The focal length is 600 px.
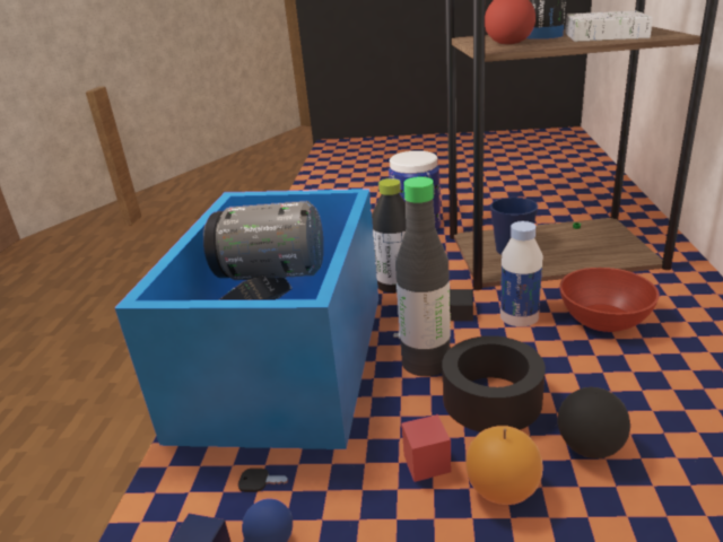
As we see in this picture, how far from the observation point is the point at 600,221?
102.2 centimetres

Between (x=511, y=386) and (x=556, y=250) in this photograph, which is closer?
(x=511, y=386)

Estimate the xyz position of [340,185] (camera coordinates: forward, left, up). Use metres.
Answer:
(1.321, 0.045, 0.188)

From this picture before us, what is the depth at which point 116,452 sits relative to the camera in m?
1.592

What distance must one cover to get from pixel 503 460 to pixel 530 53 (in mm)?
491

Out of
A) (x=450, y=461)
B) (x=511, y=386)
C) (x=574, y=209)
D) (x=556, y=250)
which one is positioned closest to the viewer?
(x=450, y=461)

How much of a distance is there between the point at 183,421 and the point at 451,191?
1.880 feet

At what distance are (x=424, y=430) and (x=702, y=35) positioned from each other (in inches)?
23.52

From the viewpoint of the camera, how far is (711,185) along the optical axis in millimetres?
867

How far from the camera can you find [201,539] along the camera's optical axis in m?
0.489

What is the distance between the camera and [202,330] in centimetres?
56.1

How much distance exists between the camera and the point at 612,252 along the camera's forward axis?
91.8 cm

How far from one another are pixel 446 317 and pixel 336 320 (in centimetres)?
16.5

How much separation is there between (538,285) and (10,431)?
1588 millimetres

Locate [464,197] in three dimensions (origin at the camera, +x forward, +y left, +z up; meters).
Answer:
(1.201, -0.211, 0.150)

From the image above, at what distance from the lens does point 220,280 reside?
30.50 inches

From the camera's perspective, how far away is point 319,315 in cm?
53.6

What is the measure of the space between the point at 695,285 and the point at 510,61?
90.7 cm

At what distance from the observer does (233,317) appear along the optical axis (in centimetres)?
55.0

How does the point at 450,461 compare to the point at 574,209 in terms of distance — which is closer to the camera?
the point at 450,461

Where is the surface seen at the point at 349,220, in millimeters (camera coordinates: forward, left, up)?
(701, 13, 59)

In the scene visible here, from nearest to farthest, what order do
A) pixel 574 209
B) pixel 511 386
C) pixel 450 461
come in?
pixel 450 461
pixel 511 386
pixel 574 209
